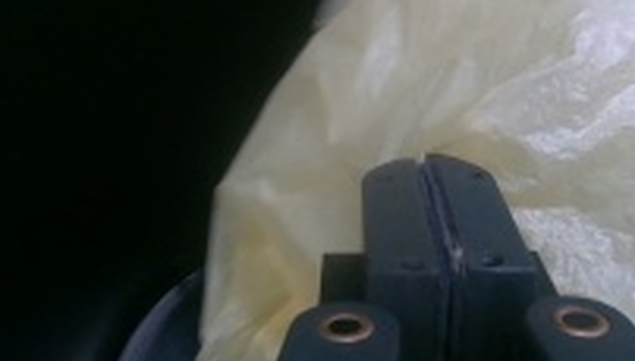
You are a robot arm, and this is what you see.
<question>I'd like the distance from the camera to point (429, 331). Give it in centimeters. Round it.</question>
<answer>8 centimeters</answer>
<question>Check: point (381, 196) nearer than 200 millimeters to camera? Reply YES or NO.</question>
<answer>YES</answer>
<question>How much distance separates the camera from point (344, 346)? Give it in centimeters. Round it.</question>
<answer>7 centimeters</answer>
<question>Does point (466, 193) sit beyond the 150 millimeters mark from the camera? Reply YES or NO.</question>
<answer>NO</answer>
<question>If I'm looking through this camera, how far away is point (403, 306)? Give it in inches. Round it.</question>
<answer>3 inches</answer>
